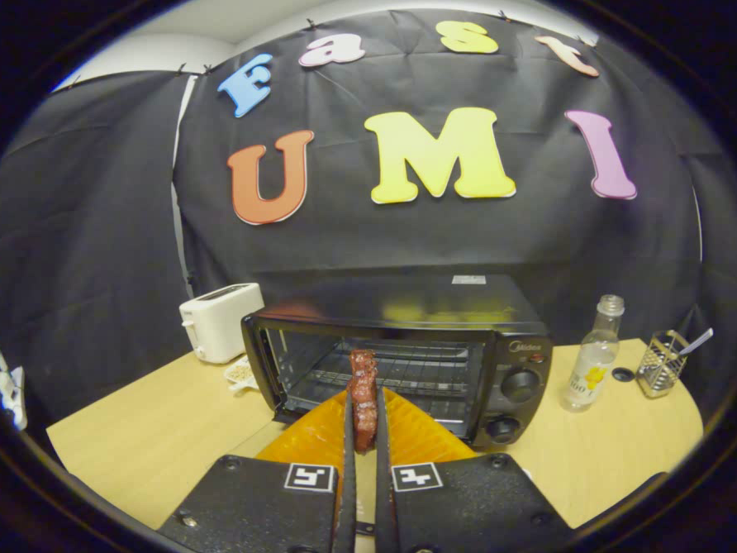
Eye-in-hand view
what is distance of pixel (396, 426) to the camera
Around 9.6 cm.

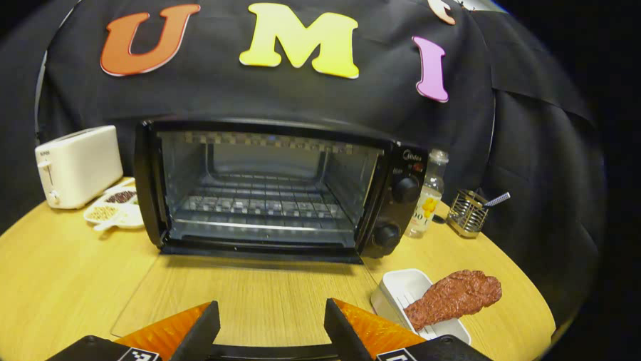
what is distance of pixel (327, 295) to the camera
Around 24.0 cm.

